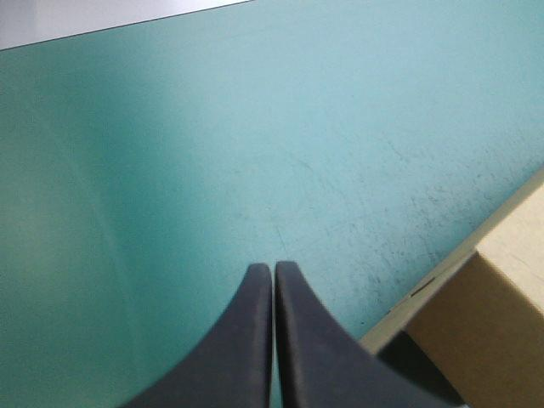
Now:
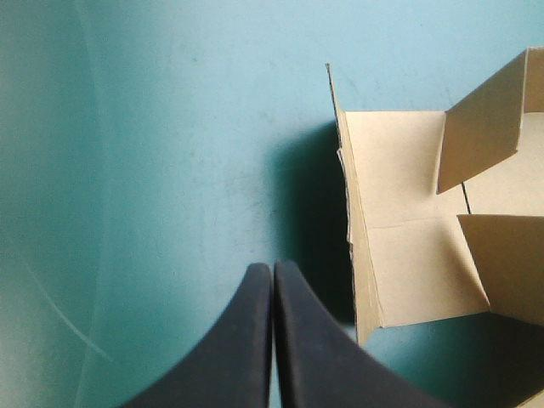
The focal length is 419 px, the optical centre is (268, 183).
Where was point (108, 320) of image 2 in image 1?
out of view
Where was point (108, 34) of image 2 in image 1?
[105, 192]
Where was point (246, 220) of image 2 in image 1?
hidden
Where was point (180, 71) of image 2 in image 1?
[165, 202]
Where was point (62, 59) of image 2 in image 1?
[76, 224]
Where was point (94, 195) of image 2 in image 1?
[121, 323]
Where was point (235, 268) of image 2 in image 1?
hidden
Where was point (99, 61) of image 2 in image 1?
[103, 215]
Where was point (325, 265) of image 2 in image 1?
hidden
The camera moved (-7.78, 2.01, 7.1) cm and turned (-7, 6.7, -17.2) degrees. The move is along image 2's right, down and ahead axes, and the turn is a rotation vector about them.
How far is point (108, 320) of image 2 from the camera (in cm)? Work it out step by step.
Match in image 1: out of view, so can't triangulate
Depth ≈ 28.3 cm
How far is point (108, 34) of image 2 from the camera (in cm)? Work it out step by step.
Match in image 1: (105, 192)
Lens distortion: small
Without the rotation = (105, 192) rotated by (7, -6.7, 17.2) degrees = (57, 81)
Shift in x = 57 - 108 = -51 px
Pixels from centre = 57 - 268 = -211 px
Depth = (focal length · move right - pixels from centre · move ahead) / shift = (419 · (-7.78) - (-211) · 7.1) / (-51) = (-3259.82 - (-1498.1)) / (-51) = -1761.72 / (-51) = 34.5 cm
